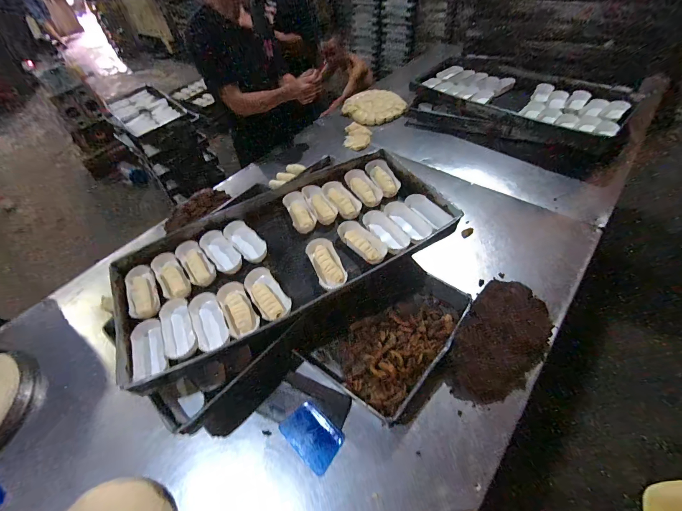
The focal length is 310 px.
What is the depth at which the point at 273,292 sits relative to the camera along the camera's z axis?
69.0cm

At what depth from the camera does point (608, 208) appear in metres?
0.885

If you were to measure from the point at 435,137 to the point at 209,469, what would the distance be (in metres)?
1.257

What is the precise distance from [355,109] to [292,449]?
1.300 meters

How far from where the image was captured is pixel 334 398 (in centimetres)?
67.8

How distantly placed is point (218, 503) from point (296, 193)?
2.338 feet

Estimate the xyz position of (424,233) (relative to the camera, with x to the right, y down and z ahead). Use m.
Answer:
(0.204, -0.053, 0.755)

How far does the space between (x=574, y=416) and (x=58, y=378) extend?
1.171 metres

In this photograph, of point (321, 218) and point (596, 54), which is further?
point (596, 54)

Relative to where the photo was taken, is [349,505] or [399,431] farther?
[399,431]

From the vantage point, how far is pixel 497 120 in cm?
113.5

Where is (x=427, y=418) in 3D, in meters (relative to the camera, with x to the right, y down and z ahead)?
(0.181, 0.340, 0.643)

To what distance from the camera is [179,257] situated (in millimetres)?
775

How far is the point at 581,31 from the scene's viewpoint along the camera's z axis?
108.0 centimetres

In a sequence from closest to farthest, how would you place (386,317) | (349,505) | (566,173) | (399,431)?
(349,505), (399,431), (386,317), (566,173)

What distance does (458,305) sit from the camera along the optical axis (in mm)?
727

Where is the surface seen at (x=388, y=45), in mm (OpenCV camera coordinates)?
(234, -1034, 1520)

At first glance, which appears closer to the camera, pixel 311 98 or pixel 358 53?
pixel 311 98

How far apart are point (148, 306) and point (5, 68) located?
1026mm

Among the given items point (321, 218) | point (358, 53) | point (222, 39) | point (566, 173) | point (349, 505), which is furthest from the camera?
point (358, 53)

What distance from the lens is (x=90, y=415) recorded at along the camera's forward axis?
2.609 feet

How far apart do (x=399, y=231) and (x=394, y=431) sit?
0.445 metres

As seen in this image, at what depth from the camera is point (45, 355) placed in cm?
76.8
